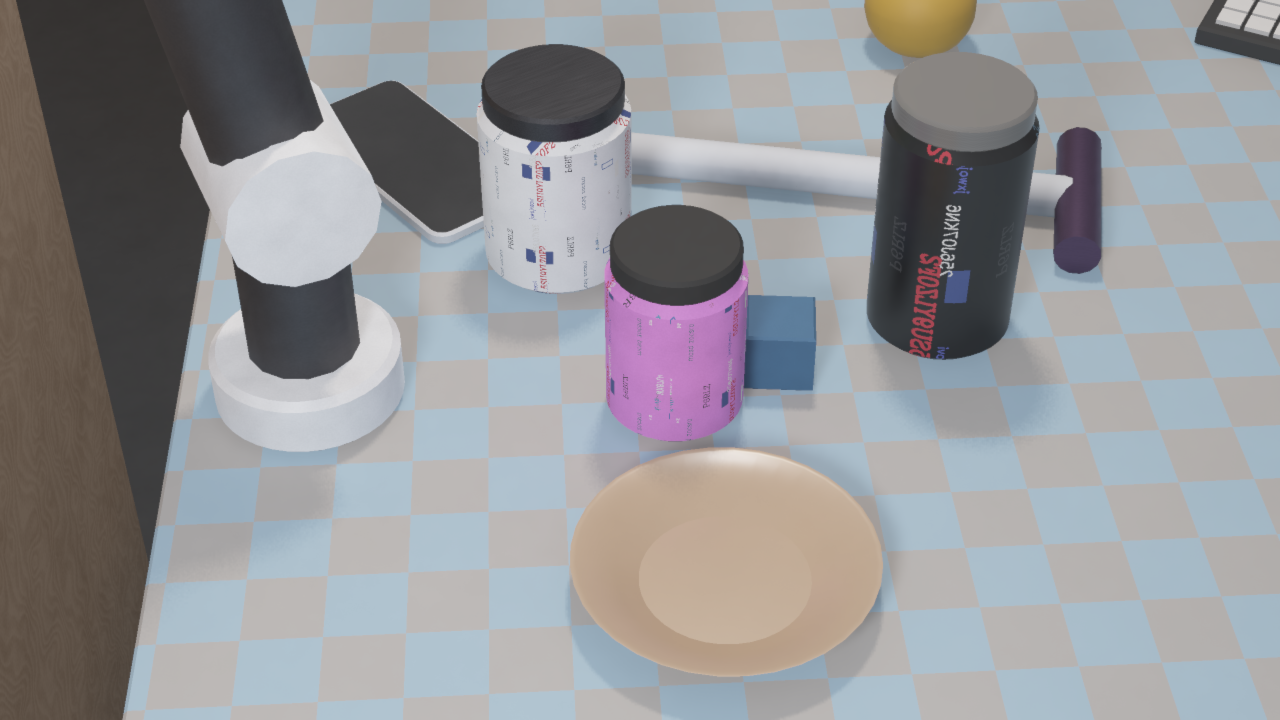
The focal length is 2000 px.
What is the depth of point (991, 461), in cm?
103.0
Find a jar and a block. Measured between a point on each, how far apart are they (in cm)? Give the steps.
Jar: pixel (675, 322), depth: about 98.1 cm
Block: pixel (780, 342), depth: about 104.8 cm
Offset in the image plane: about 5.7 cm
Depth offset = 104.8 - 98.1 = 6.7 cm
Total distance = sqrt(offset in the image plane^2 + depth offset^2) = sqrt(5.7^2 + 6.7^2) = 8.8 cm
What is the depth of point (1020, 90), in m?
1.01
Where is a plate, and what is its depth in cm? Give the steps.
Location: (726, 561)
Edge pixels: (570, 562), (882, 562)
Span in pixels = 882 - 570 = 312 px
Actual span: about 14.8 cm
Depth = focal length * actual span / span in pixels = 2000 * 14.8 / 312 = 94.9 cm
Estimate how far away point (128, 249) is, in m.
2.56
